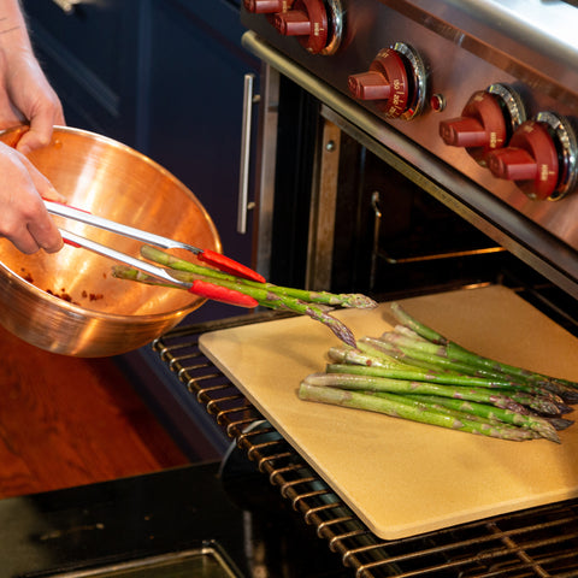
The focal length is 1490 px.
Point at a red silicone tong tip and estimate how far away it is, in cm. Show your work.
Position in the image: (222, 294)
Edges: (192, 285), (258, 304)
Size in the image = √((258 - 192)² + (304 - 285)²) = 69 px
Physical size ≈ 5.4 cm
Depth = focal length × physical size / size in the image = 1490 × 5.4 / 69 = 116.6 cm
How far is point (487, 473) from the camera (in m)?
1.168
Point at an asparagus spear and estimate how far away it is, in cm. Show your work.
Position in the image: (407, 411)
Edges: (299, 389), (532, 437)
Size in the image = √((532 - 299)² + (437 - 389)²) = 238 px
Physical size ≈ 19.8 cm
Depth = focal length × physical size / size in the image = 1490 × 19.8 / 238 = 124.0 cm
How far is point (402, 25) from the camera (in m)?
1.138
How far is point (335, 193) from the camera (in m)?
1.404
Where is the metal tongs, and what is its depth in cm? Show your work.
Position in the image: (157, 242)
Edges: (46, 208), (255, 302)
Size in the image = √((255 - 46)² + (302 - 208)²) = 229 px
Physical size ≈ 18.4 cm
Depth = focal length × physical size / size in the image = 1490 × 18.4 / 229 = 119.7 cm
